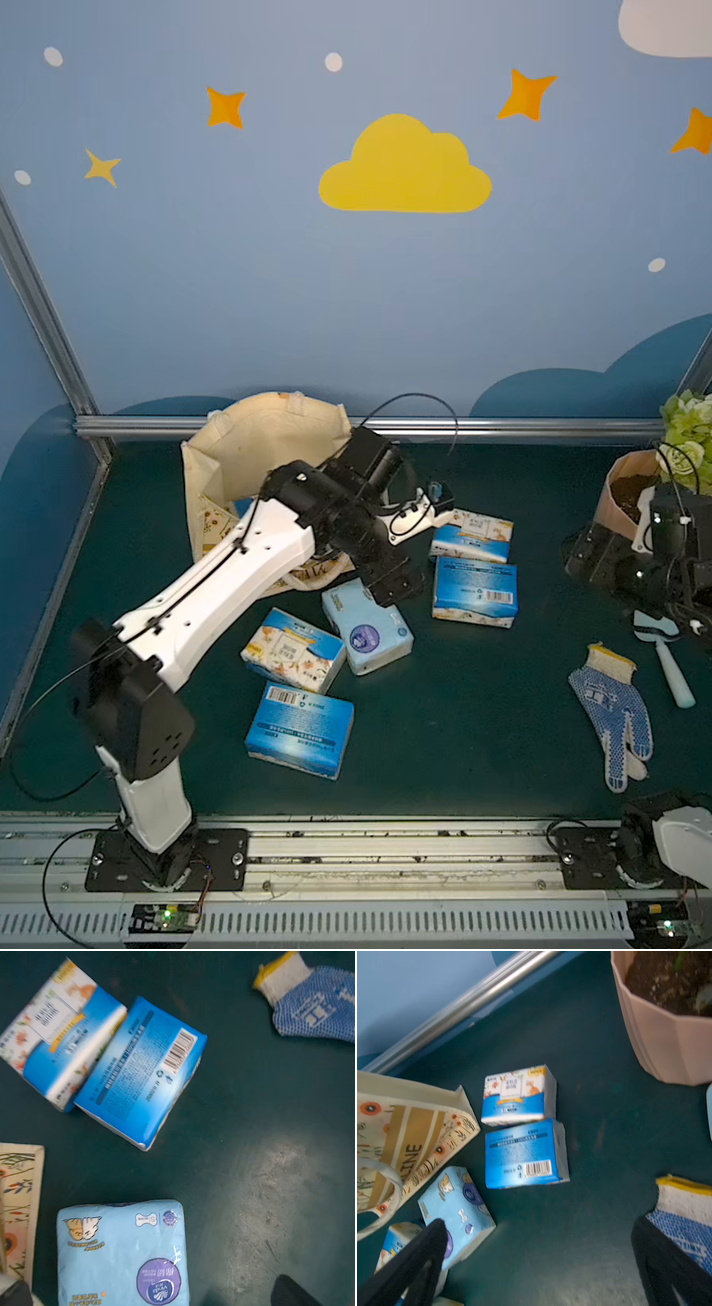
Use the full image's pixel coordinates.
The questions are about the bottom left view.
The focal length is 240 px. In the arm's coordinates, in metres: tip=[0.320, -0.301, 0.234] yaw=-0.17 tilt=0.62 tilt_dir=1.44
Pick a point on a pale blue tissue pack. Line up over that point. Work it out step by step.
Pale blue tissue pack: at (123, 1255)
Going straight down, the gripper lands at: (155, 1213)
Gap right in the image ≈ -0.034 m
Gap up in the image ≈ -0.038 m
Image right, in the arm's axes = (cos(yaw), sin(yaw)) = (cos(-0.17), sin(-0.17)) = (0.986, -0.169)
Image up, in the arm's axes = (-sin(yaw), cos(yaw)) = (0.169, 0.986)
Move = gap right · image right + gap up · image up = -0.034 · (0.986, -0.169) + (-0.038) · (0.169, 0.986) = (-0.040, -0.032) m
Goal = tip + move = (0.320, -0.301) + (-0.040, -0.032) = (0.280, -0.333) m
Length of the move = √((-0.040)² + (-0.032)²) = 0.051 m
Already lined up (within 0.02 m)? 0.051 ≥ 0.02, so no
